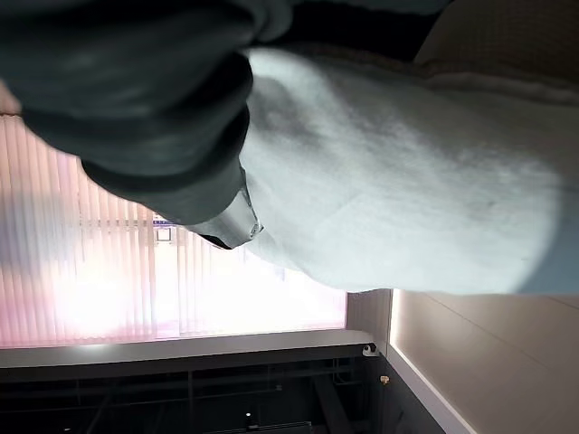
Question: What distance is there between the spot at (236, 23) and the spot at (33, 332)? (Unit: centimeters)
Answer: 218.5 cm

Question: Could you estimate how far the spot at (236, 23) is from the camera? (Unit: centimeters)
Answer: 10.6 cm

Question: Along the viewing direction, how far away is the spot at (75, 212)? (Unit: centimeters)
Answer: 156.3 cm

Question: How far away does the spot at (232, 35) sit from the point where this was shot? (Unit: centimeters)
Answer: 10.9 cm

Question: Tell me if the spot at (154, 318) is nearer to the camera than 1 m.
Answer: No

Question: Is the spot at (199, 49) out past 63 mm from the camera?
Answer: Yes

